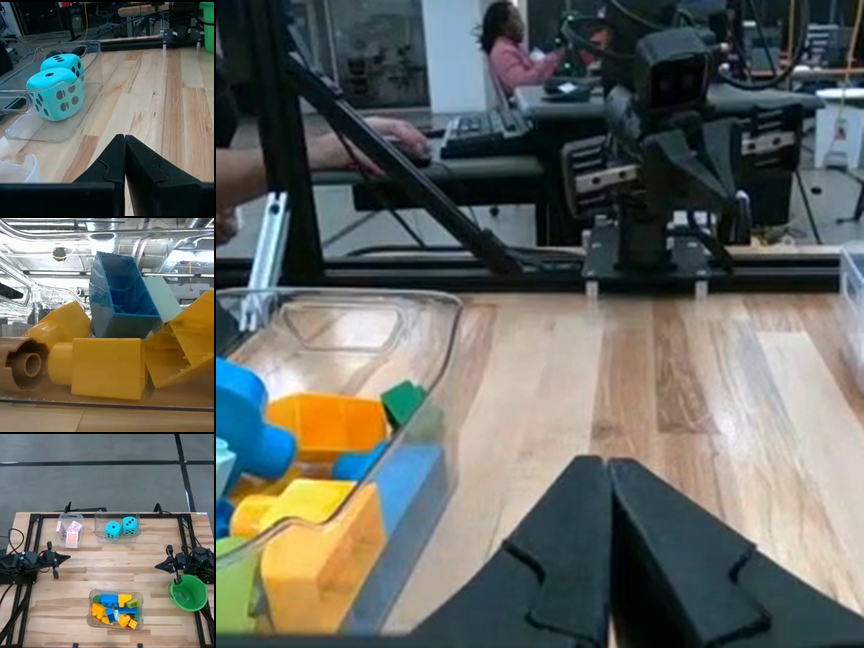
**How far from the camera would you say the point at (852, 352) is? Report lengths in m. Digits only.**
0.584

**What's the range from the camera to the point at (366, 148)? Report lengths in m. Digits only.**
0.753

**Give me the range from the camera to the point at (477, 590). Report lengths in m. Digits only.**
0.065

